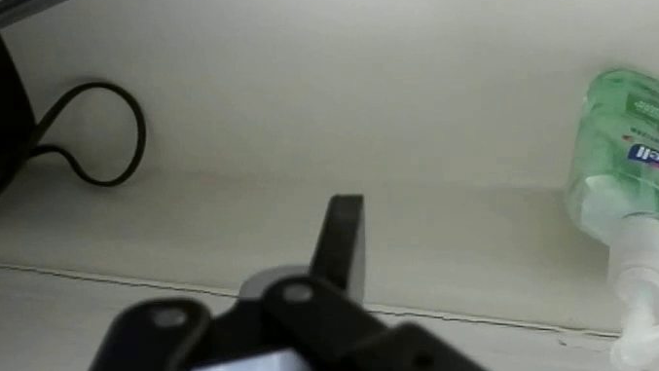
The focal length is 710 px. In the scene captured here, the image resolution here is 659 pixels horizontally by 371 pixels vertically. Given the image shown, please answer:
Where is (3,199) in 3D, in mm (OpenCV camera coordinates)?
(-240, 9, 573)

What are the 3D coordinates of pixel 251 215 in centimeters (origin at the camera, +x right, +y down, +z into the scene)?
(-5.0, 1.9, 48.0)

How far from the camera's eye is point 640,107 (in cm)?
32.6

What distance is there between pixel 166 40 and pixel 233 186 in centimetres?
10.7

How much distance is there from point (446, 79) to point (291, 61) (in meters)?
0.10

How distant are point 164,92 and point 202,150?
1.89 inches

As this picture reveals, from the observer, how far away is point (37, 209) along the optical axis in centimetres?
55.0

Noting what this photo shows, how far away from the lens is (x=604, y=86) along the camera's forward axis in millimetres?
351

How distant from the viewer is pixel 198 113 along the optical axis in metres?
0.50

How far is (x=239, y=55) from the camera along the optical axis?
1.503 feet

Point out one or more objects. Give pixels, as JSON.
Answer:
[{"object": "clear green Purell bottle", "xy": [647, 143]}]

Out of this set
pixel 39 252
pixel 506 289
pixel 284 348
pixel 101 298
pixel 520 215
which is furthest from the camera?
pixel 39 252

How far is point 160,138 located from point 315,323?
438 millimetres

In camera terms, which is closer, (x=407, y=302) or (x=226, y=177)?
(x=407, y=302)

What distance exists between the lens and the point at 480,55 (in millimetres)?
389

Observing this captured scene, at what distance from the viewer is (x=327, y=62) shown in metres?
0.43

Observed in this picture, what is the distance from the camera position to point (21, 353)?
0.46m

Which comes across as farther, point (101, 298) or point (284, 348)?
point (101, 298)
